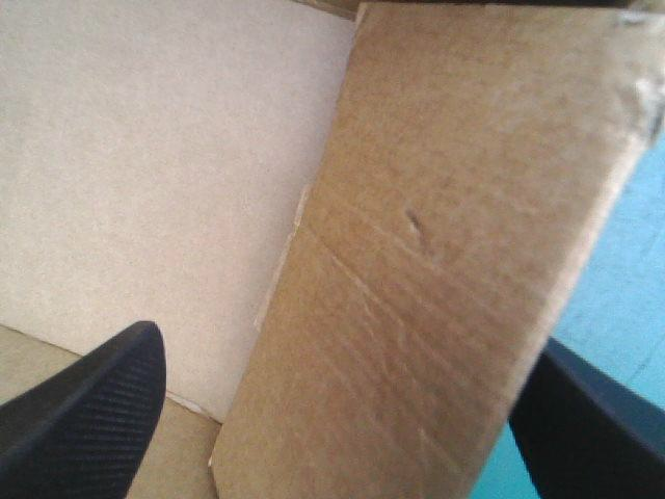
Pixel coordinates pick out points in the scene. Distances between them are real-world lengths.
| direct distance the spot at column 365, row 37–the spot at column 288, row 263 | 7.9 centimeters |
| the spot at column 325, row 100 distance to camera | 19.5 centimeters |
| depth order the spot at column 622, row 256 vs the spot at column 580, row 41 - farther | the spot at column 622, row 256 |
